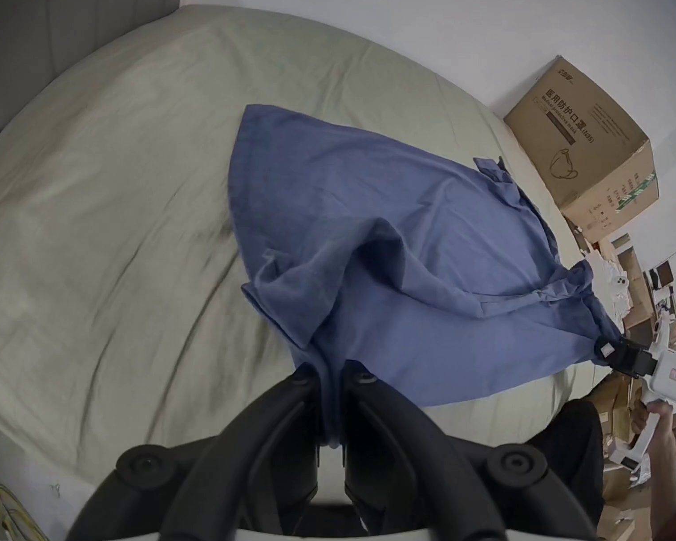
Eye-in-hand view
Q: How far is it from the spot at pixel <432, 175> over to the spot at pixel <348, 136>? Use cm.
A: Around 11.9 centimetres.
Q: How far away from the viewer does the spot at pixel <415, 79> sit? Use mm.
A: About 590 millimetres from the camera.
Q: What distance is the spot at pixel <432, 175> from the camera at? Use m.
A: 0.298 metres or so.
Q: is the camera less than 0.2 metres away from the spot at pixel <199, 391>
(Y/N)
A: Y.
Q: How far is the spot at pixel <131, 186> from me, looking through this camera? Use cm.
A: 17.3 centimetres or so.
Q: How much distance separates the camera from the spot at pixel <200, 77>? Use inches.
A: Its depth is about 10.4 inches.
